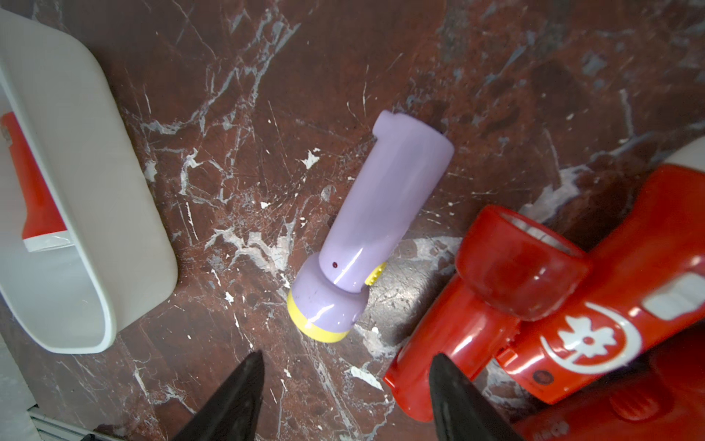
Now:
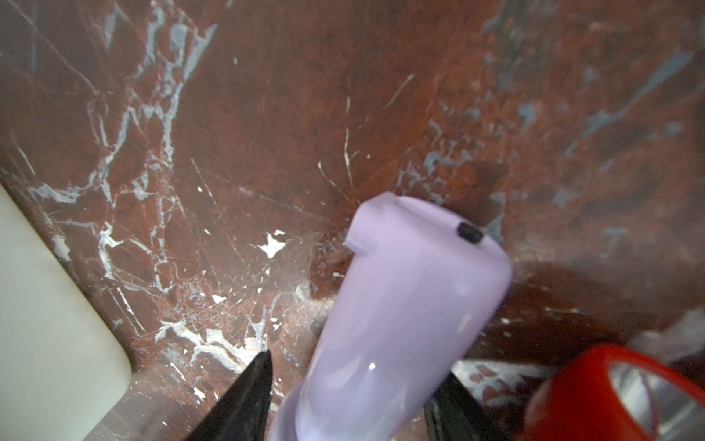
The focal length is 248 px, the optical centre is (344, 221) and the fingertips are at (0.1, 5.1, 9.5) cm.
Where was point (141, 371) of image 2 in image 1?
[183, 281]
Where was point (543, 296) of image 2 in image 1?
[470, 184]
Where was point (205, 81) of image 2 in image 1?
[288, 53]
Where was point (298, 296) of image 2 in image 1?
[322, 197]
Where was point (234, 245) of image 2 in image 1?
[284, 160]
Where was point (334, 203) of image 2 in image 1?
[353, 128]
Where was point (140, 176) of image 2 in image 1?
[230, 113]
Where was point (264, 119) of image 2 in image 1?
[319, 76]
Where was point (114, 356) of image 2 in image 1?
[170, 259]
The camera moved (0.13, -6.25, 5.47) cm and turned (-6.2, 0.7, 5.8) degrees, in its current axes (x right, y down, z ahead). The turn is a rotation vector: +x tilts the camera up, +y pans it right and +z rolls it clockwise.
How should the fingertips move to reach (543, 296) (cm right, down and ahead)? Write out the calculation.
Same point in image 1: (470, 184)
Lens distortion: small
With the camera's turn undone = (470, 184) rotated by (6.2, -0.7, -5.8) degrees = (463, 144)
Parallax in y = 144 - 296 = -152 px
Pixels from centre = 144 - 221 = -77 px
Depth = (focal length * move down - pixels from centre * move ahead) / parallax = (248 * (-6.25) - (-77) * 5.47) / (-152) = (-1550 - (-421.19)) / (-152) = -1128.81 / (-152) = 7.4 cm
Right of the camera ≈ 6.0 cm
Down from the camera ≈ 2.1 cm
From the fingertips = (right, down, depth) - fingertips = (6.0, 2.1, 7.4) - (0.1, 5.1, 9.5) = (5.9, -3.0, -2.1) cm
Between the fingers? no
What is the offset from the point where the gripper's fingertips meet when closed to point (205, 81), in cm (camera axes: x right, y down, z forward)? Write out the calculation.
Same point in image 1: (288, 53)
Lens distortion: small, but non-square pixels can throw off triangulation
Estimated depth ≈ 8.6 cm
Right of the camera ≈ -4.8 cm
Down from the camera ≈ -4.5 cm
From the fingertips = (right, down, depth) - fingertips = (-4.8, -4.5, 8.6) - (0.1, 5.1, 9.5) = (-4.9, -9.6, -0.9) cm
Between the fingers? no
